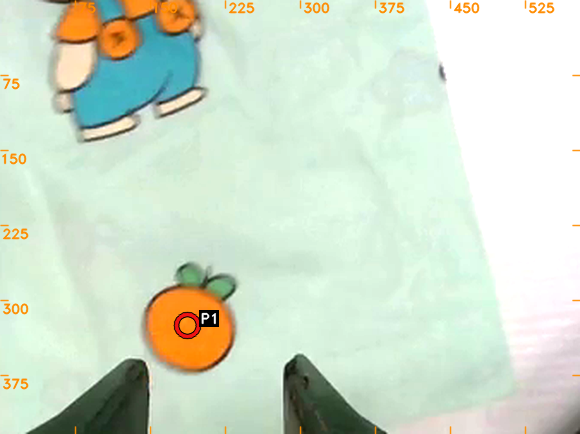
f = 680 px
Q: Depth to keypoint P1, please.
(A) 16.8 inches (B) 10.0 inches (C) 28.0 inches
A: B
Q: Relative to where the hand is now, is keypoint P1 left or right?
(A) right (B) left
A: B
